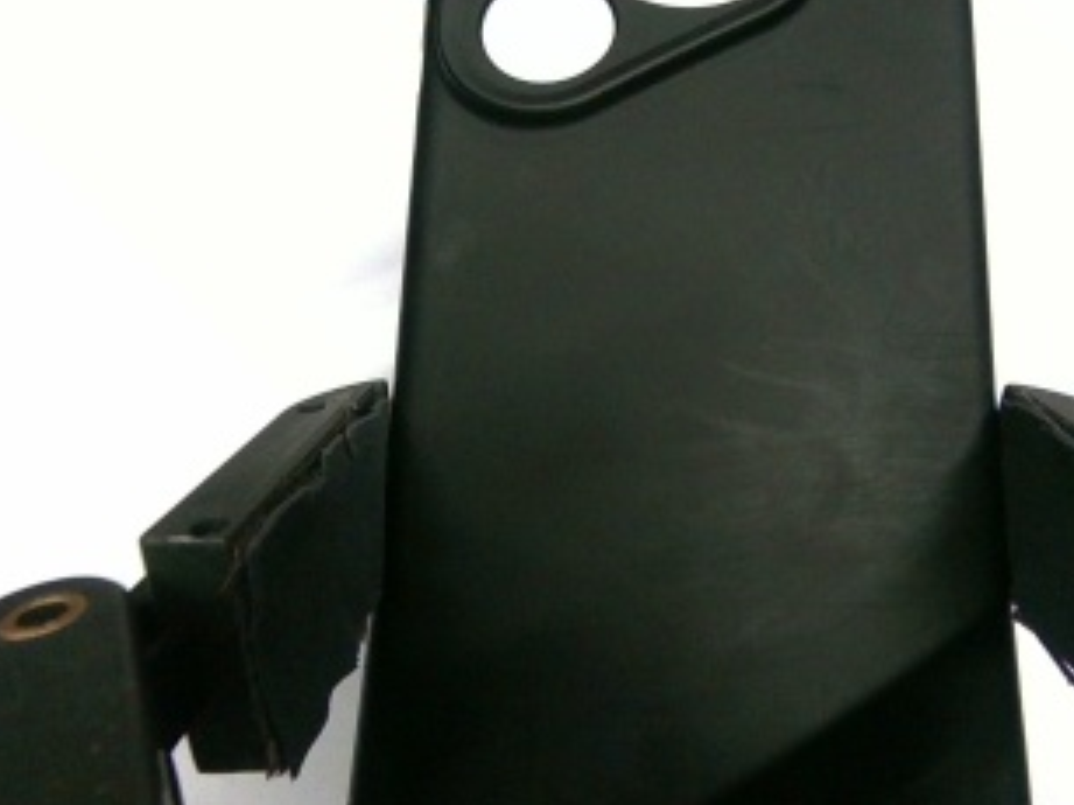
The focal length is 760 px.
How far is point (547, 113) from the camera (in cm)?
10.8
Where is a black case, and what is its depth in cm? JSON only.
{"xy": [694, 617], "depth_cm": 9.2}
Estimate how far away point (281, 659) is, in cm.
7.2
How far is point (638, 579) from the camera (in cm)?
9.3
